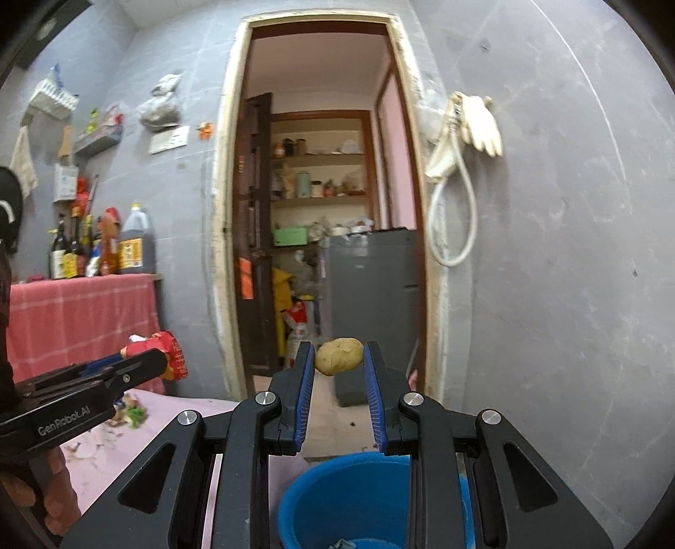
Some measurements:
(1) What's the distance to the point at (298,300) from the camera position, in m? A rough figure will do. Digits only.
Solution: 1.8
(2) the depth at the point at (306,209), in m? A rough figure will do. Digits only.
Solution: 2.1
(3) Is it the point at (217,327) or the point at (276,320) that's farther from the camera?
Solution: point at (276,320)
